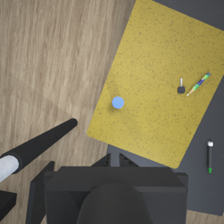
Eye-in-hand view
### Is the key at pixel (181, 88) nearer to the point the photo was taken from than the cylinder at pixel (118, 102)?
no

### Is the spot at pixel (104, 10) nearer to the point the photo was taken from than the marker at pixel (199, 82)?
no

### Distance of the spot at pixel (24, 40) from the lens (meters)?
around 1.091m

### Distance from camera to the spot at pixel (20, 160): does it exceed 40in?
no

